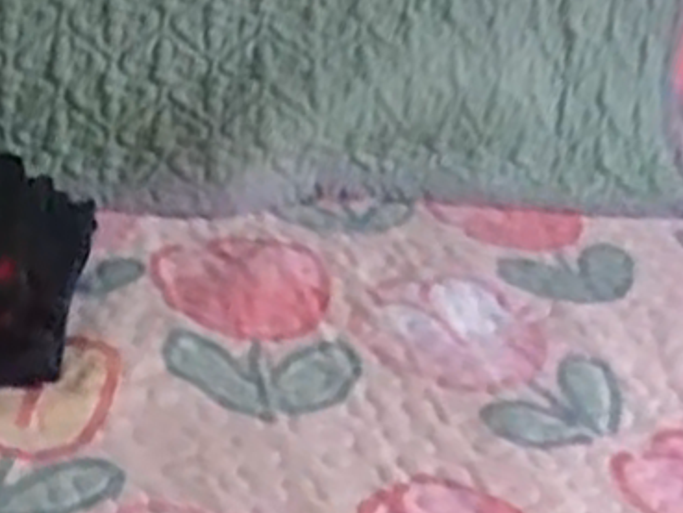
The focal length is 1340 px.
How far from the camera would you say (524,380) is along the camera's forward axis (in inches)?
37.95

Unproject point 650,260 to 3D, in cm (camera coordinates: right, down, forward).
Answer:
(25.3, 0.1, 116.1)

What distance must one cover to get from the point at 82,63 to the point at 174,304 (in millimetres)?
243

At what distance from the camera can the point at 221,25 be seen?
1.11 m

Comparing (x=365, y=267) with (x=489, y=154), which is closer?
(x=365, y=267)

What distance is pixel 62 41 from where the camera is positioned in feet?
3.54

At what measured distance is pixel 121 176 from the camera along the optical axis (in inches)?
42.69

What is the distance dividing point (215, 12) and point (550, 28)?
0.32m

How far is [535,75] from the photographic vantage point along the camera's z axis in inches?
48.33

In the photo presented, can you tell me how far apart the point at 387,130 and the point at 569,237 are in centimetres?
17.8

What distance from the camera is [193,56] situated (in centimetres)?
111.0

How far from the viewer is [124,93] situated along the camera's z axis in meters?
1.10

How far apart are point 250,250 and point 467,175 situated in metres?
0.23

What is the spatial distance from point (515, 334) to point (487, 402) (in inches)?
4.17

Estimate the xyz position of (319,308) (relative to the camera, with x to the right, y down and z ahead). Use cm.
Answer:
(-1.7, 3.7, 99.9)

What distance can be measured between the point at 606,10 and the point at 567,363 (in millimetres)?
427

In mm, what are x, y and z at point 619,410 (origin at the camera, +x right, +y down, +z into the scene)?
(186, 103, 962)

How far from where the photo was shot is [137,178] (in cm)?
108.5

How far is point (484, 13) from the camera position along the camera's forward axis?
3.929 ft
